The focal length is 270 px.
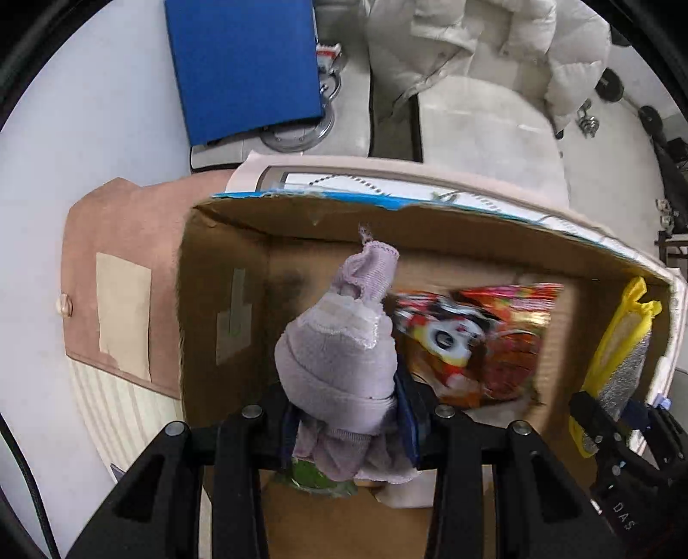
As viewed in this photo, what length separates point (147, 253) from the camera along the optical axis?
208mm

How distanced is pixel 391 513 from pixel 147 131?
0.703 m

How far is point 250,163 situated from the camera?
0.722 ft

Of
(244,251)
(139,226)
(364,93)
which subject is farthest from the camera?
(364,93)

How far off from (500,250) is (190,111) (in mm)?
623

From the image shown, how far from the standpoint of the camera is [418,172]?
21.5cm

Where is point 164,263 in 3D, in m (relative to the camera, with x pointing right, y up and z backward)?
(-0.174, 0.027, -0.209)

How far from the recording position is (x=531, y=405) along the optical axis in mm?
171

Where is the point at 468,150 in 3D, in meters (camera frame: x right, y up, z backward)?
(0.266, 0.307, -0.470)

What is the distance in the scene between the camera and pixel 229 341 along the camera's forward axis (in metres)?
0.145

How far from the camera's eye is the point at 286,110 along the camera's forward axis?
42.2 centimetres

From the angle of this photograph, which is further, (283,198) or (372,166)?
(372,166)

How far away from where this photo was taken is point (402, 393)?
8.7 centimetres

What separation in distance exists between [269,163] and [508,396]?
0.951 feet

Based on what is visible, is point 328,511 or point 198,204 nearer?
point 198,204

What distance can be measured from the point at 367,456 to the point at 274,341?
0.136m

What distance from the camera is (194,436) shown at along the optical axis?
65mm

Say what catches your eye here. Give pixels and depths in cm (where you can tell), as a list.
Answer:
- padded white jacket (494, 47)
- blue board (245, 64)
- green packet (314, 477): 16.5 cm
- bundled lilac sock (339, 357): 8.0 cm
- red-orange snack bag (477, 335): 14.8 cm
- open cardboard box (223, 266): 12.8 cm
